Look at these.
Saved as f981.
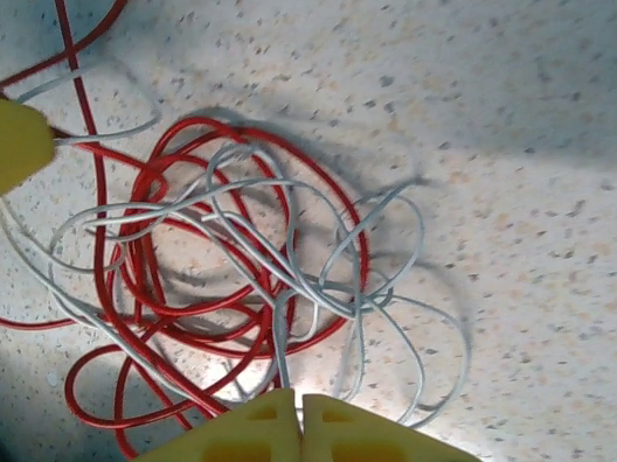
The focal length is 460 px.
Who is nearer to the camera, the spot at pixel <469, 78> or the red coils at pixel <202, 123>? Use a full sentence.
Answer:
In this photo, of the spot at pixel <469, 78> and the red coils at pixel <202, 123>, the one closer to the camera is the spot at pixel <469, 78>.
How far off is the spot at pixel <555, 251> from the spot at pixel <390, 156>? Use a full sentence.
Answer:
The Euclidean distance from the spot at pixel <390, 156> to the spot at pixel <555, 251> measures 0.061 m.
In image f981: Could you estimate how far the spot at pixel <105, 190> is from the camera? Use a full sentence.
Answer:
The z-distance from the camera to the spot at pixel <105, 190> is 0.199 m.
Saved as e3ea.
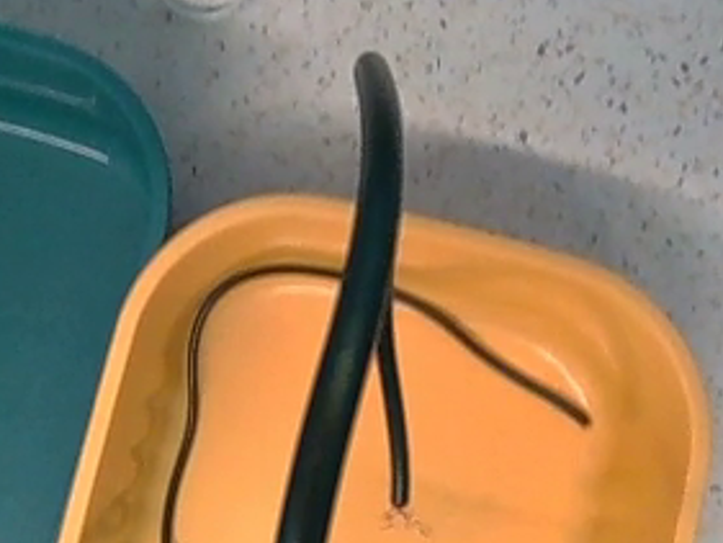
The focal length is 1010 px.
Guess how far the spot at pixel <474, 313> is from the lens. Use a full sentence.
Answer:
The image puts the spot at pixel <474, 313> at a depth of 0.329 m.
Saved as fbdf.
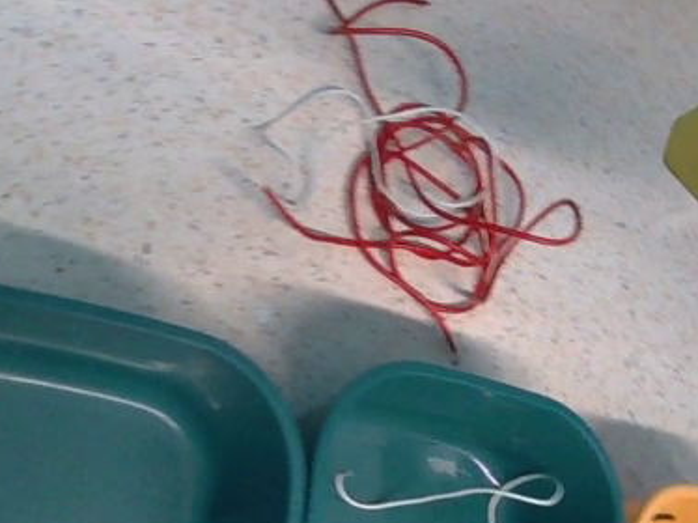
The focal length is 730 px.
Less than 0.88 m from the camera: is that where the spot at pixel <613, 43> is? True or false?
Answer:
True
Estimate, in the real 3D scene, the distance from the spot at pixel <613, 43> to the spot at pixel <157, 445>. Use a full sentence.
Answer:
The straight-line distance between the spot at pixel <613, 43> and the spot at pixel <157, 445> is 0.458 m.
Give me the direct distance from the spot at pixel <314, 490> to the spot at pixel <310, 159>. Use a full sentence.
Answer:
The estimated distance from the spot at pixel <310, 159> to the spot at pixel <314, 490> is 0.188 m.
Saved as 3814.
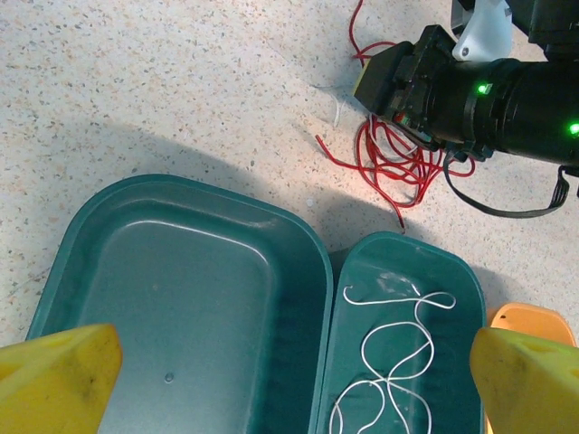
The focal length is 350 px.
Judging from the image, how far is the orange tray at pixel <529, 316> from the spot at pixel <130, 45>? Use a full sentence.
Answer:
The spot at pixel <130, 45> lies at a distance from the orange tray at pixel <529, 316> of about 0.466 m.
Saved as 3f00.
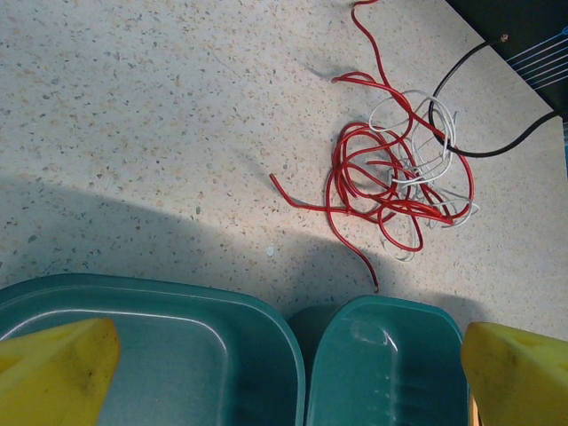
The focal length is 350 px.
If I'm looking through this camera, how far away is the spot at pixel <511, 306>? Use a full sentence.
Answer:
The camera sees the spot at pixel <511, 306> at a depth of 0.467 m.
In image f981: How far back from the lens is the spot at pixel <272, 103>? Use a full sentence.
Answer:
The spot at pixel <272, 103> lies at roughly 0.171 m from the camera.
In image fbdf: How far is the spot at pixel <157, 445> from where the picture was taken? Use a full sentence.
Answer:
The z-distance from the camera to the spot at pixel <157, 445> is 0.292 m.
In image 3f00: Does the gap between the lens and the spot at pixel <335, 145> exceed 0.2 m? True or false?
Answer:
True
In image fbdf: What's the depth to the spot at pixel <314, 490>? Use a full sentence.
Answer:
The z-distance from the camera to the spot at pixel <314, 490> is 0.259 m.
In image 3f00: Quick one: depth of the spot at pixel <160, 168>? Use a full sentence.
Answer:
From the lens, the spot at pixel <160, 168> is about 0.228 m away.
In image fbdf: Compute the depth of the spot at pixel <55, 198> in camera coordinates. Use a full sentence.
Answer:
Relative to the camera, the spot at pixel <55, 198> sits at a depth of 0.305 m.
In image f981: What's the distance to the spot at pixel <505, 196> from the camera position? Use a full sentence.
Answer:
The camera sees the spot at pixel <505, 196> at a depth of 0.149 m.
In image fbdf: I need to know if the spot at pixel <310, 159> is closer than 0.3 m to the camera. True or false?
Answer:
False
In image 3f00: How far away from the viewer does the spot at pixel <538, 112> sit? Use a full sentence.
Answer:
The spot at pixel <538, 112> lies at roughly 0.639 m from the camera.
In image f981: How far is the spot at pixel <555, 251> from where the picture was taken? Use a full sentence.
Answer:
The spot at pixel <555, 251> is at a depth of 0.146 m.
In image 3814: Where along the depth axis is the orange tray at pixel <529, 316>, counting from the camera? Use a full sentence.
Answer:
The orange tray at pixel <529, 316> lies at roughly 0.377 m from the camera.
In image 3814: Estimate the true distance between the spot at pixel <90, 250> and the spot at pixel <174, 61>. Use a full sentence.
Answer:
The actual distance between the spot at pixel <90, 250> and the spot at pixel <174, 61> is close to 0.165 m.
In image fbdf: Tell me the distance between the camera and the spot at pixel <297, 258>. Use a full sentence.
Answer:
The distance between the lens and the spot at pixel <297, 258> is 0.365 m.
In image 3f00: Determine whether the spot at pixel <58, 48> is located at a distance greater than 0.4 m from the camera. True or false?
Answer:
False
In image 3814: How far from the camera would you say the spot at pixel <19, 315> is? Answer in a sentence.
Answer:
The distance between the camera and the spot at pixel <19, 315> comes out to 0.213 m.
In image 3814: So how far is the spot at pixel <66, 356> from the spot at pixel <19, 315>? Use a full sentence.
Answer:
Between the spot at pixel <66, 356> and the spot at pixel <19, 315>, the distance is 0.184 m.
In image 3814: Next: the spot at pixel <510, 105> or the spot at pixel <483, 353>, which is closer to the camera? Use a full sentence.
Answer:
Of the spot at pixel <510, 105> and the spot at pixel <483, 353>, the camera is closer to the spot at pixel <483, 353>.
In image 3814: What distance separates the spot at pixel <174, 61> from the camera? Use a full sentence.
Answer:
The camera is separated from the spot at pixel <174, 61> by 0.286 m.
